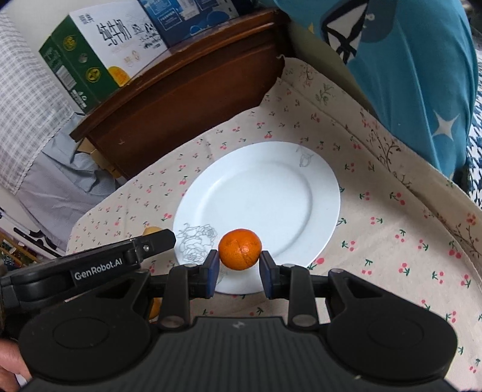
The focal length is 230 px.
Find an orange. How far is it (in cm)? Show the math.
Position in the image: (240, 249)
Endpoints: (236, 229), (244, 270)
Size in the image = sqrt((244 - 236)^2 + (270 - 229)^2) = 42 px
True size ≈ 2.8 cm
Distance = focal length * true size / size in the image = 230 * 2.8 / 42 = 15.3 cm
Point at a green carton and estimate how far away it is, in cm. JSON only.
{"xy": [87, 60], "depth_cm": 27.2}
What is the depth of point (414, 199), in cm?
15.6
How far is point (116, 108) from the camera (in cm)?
35.4
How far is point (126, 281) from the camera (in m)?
0.079
